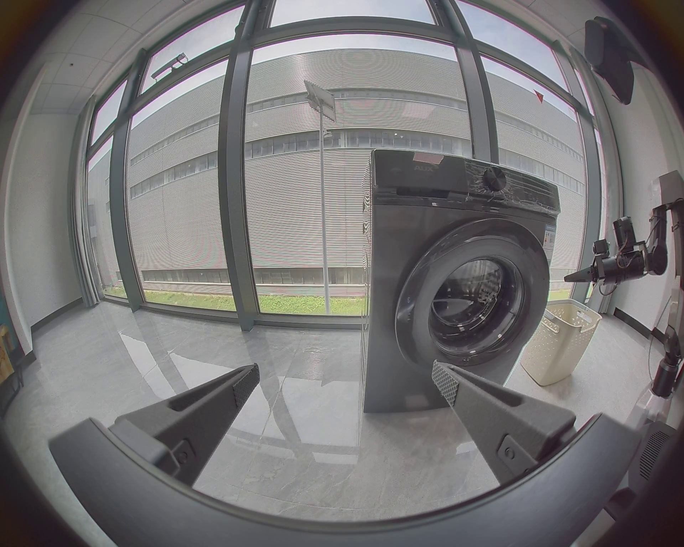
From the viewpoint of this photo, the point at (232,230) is 93.7 cm away.
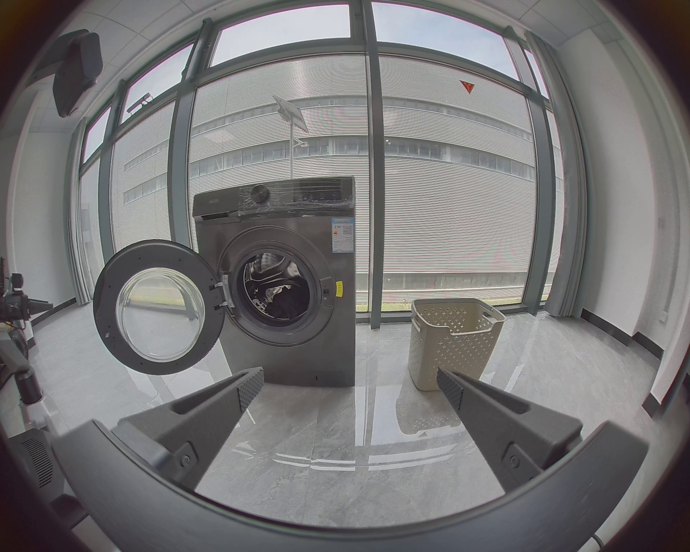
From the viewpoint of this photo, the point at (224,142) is 103.5 cm away.
